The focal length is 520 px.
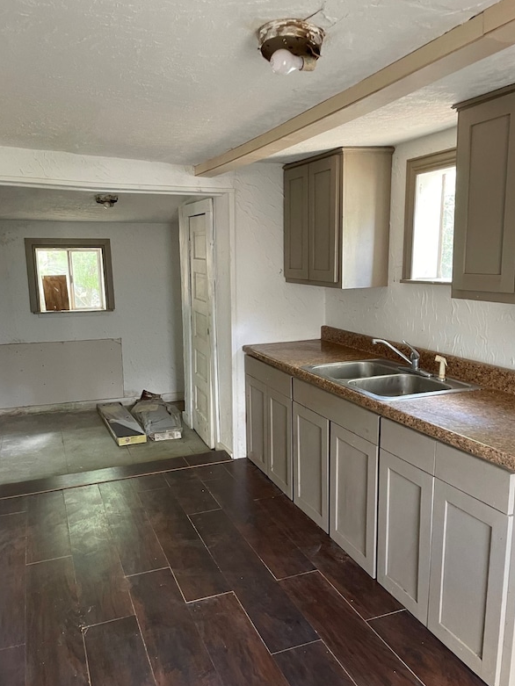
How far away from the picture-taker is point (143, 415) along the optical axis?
4.86m

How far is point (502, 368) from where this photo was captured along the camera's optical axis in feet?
8.06

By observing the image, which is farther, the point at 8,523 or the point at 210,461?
the point at 210,461

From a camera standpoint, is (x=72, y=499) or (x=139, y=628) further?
(x=72, y=499)

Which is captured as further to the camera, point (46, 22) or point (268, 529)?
point (268, 529)

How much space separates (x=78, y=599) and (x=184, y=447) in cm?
204

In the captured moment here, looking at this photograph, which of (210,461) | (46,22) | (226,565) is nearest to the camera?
(46,22)

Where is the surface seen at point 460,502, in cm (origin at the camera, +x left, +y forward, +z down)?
(-72, 185, 57)

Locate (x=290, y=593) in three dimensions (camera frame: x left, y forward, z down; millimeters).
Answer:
(-151, 2372, 1149)

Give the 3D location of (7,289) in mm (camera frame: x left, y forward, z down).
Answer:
(2582, 5451, -551)

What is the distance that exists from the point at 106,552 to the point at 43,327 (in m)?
3.46

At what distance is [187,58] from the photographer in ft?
5.54

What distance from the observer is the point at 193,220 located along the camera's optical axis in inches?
169

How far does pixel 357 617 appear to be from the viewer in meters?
2.20

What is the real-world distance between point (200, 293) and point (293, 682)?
3.00 m

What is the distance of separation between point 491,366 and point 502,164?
0.97 meters

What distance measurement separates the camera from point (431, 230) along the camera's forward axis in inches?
118

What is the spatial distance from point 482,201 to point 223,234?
206 centimetres

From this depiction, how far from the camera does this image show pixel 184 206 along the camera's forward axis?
452 centimetres

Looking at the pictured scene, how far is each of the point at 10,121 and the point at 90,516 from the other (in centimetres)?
218

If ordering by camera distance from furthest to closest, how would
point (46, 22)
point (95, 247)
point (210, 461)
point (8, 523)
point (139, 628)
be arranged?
point (95, 247) → point (210, 461) → point (8, 523) → point (139, 628) → point (46, 22)

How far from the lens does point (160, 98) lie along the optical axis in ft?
6.91

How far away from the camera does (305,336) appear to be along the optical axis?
13.2 ft
